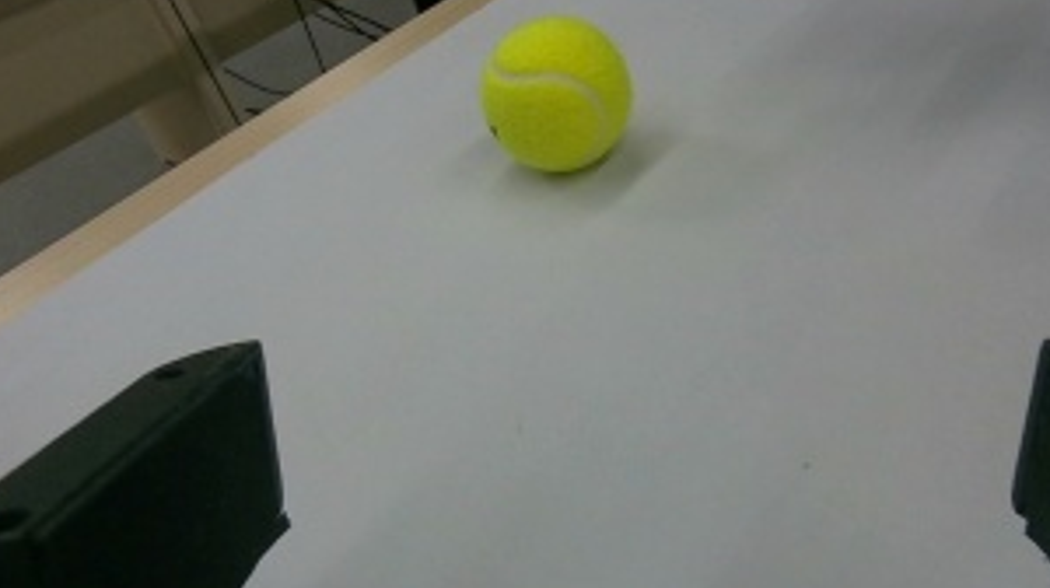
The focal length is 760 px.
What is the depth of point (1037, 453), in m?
0.09
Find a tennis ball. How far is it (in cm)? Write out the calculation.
Position in the image: (554, 92)
Opposite edges: (556, 15), (556, 173)
Span in pixels = 173 - 15 = 158 px
Real span ~ 6.7 cm
Distance = focal length * real span / span in pixels = 760 * 6.7 / 158 = 32.2 cm
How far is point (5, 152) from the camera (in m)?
1.41
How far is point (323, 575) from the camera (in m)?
0.22
